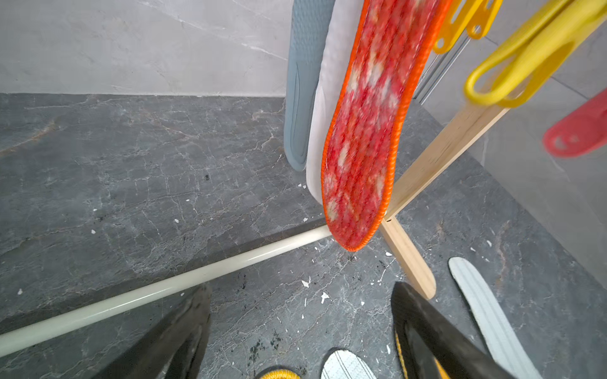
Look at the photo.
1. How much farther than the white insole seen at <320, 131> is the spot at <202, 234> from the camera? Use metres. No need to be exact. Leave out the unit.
0.03
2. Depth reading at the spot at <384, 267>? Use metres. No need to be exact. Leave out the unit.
0.28
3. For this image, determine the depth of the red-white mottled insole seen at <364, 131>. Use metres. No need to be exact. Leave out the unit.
0.16
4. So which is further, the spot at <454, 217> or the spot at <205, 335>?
spot at <454, 217>
